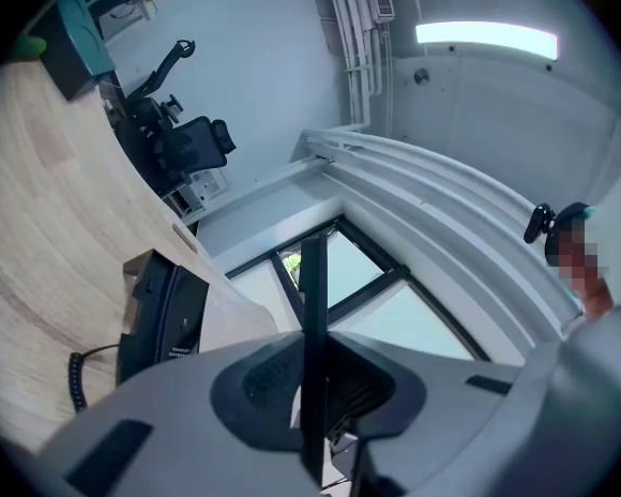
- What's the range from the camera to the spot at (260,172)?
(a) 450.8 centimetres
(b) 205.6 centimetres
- (b) 205.6 centimetres
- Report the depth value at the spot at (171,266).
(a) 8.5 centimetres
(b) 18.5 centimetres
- (b) 18.5 centimetres
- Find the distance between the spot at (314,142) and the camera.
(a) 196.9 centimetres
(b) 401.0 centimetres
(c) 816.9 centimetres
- (a) 196.9 centimetres
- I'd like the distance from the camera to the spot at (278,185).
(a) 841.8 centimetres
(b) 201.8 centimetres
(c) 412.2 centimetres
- (b) 201.8 centimetres
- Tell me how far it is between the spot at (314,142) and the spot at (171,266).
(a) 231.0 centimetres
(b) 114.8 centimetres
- (a) 231.0 centimetres
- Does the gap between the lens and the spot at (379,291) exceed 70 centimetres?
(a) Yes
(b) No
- (a) Yes
